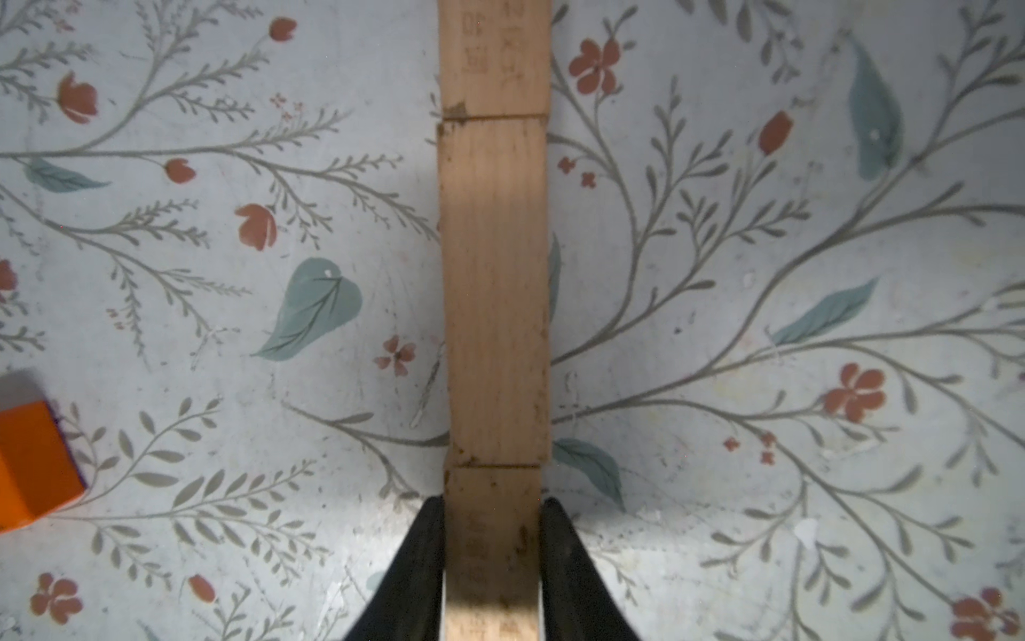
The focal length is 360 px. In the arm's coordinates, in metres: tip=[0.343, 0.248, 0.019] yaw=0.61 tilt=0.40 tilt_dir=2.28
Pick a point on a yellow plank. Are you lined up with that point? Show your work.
Yellow plank: pixel (493, 34)
Going straight down, the gripper lands at: (498, 519)
Error right in the picture ≈ -0.002 m
Error up in the picture ≈ 0.109 m
Picture right, in the arm's axes = (cos(yaw), sin(yaw)) = (cos(0.61), sin(0.61)) = (0.820, 0.573)
Picture up, in the arm's axes = (-sin(yaw), cos(yaw)) = (-0.573, 0.820)
Move = error right · picture right + error up · picture up = -0.002 · (0.820, 0.573) + 0.109 · (-0.573, 0.820) = (-0.064, 0.088) m
New position = tip + move = (0.343, 0.248) + (-0.064, 0.088) = (0.279, 0.336) m
Distance to move = √((-0.064)² + 0.088²) = 0.109 m
Lined up (within 0.02 m)? 0.109 ≥ 0.02, so no
